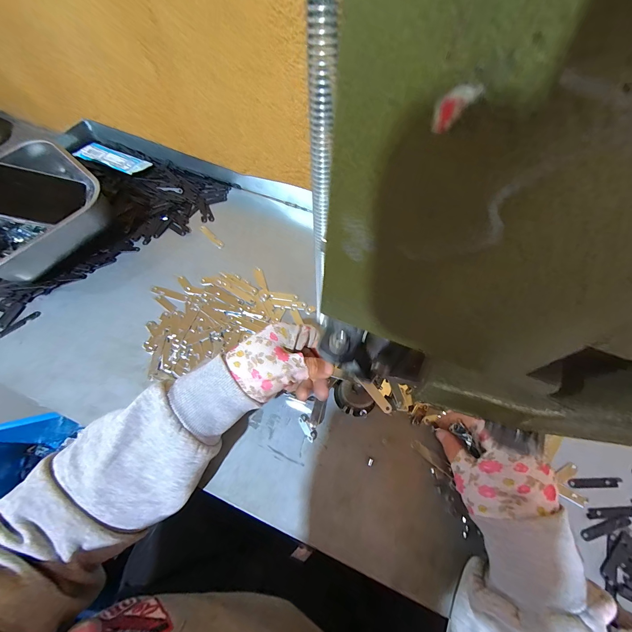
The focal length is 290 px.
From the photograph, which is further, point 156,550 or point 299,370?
point 156,550

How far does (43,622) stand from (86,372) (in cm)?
21.3

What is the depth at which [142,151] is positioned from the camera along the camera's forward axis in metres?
0.521

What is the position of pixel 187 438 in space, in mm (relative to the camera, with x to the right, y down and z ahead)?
(-108, 103, 247)

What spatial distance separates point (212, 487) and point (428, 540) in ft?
0.702

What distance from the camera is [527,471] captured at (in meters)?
0.232

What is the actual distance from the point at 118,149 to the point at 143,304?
1.081 ft

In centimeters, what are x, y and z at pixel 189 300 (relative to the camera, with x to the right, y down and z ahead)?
(-16.6, -2.0, 38.7)

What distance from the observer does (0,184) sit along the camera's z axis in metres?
0.470

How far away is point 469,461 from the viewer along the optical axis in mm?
266

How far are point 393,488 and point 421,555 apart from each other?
5.6 cm

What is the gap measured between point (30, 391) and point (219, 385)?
0.246 meters

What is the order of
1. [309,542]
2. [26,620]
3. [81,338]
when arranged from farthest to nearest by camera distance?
[81,338], [309,542], [26,620]

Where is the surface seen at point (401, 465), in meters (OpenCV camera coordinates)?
(0.088, 0.154, 0.305)

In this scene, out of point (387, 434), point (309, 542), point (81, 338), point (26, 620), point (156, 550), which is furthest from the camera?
point (156, 550)

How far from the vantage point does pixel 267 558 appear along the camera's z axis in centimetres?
39.8

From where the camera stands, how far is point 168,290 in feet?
1.301

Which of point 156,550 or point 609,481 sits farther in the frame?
point 156,550

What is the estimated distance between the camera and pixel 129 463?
0.244 meters

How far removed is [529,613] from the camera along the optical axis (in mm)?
202

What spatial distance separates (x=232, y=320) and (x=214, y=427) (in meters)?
0.147

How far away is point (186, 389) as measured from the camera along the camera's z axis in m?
0.261

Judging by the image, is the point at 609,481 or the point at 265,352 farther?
the point at 609,481
